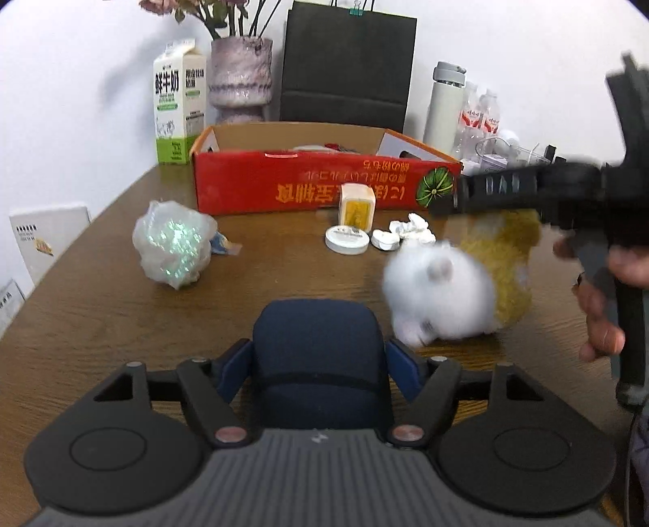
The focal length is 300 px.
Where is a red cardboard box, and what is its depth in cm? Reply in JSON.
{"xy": [325, 183], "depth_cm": 32.0}
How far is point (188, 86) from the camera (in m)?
0.413
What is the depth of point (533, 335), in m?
0.202
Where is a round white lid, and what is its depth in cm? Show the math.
Location: (347, 240)
Opposite edges: (324, 236), (369, 244)
Size in pixels = √((369 − 324)² + (244 − 236)²) = 46 px
True size ≈ 4.1 cm
Depth = focal length × true size / size in pixels = 300 × 4.1 / 46 = 26.7 cm
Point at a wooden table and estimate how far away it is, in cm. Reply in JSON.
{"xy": [102, 308], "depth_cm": 18.3}
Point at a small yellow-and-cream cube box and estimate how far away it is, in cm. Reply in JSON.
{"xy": [356, 205], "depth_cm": 28.8}
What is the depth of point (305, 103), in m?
0.531
